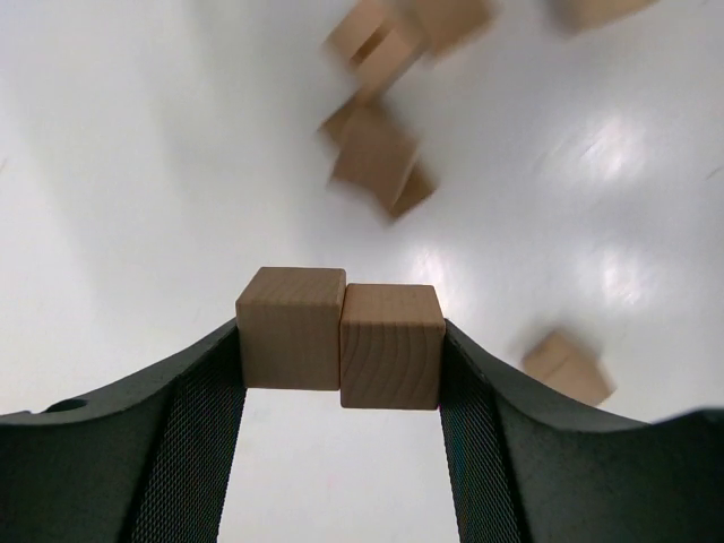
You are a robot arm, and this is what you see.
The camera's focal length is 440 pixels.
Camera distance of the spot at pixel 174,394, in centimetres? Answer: 8.7 cm
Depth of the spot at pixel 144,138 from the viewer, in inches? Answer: 9.7 in
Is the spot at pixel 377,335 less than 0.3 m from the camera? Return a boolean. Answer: true
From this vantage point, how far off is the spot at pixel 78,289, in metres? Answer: 0.293 m
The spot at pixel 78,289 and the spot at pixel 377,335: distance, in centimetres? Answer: 25.7 cm
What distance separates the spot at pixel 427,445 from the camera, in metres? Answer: 0.282 m
